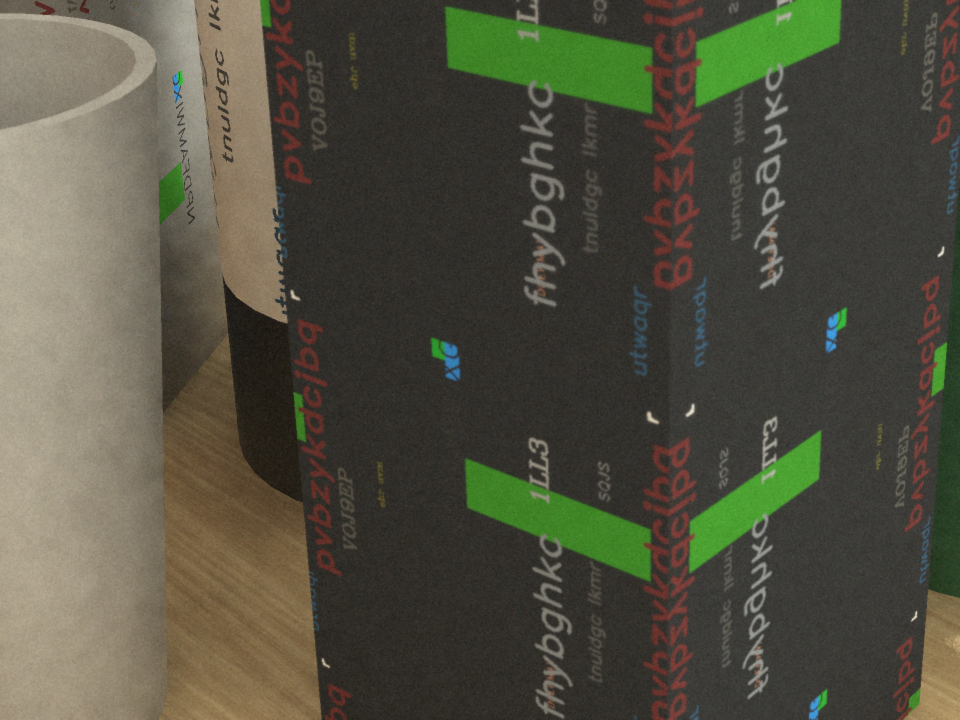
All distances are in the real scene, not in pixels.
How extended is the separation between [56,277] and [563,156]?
0.080m

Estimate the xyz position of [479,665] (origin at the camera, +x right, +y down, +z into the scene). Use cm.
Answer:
(0.0, 4.4, 28.2)

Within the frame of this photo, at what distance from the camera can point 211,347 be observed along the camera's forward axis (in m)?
0.457

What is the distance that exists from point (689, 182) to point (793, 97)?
0.074 feet

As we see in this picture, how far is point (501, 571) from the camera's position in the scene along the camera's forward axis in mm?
271

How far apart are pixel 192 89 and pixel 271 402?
8.5 centimetres

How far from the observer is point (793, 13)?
0.777ft

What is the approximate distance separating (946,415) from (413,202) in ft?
0.419

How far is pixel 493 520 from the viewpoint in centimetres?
26.8

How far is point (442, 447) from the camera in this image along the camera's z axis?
0.270 metres

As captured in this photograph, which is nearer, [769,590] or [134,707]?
[769,590]

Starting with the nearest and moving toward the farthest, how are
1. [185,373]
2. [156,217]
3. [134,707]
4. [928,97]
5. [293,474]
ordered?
[928,97] < [156,217] < [134,707] < [293,474] < [185,373]

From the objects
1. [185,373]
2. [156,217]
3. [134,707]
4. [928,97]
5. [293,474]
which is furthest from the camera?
[185,373]

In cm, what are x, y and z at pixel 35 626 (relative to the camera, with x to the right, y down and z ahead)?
(-6.8, 4.1, 29.8)

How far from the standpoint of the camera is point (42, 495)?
0.288 metres

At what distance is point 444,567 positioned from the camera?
10.98 inches

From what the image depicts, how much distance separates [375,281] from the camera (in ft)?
0.876

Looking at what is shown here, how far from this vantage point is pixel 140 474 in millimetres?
303

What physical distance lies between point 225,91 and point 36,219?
10.5 centimetres

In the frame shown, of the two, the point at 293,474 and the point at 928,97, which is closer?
the point at 928,97

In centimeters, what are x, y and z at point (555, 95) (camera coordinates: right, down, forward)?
(0.9, -3.2, 23.3)

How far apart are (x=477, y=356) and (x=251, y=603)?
4.71 inches
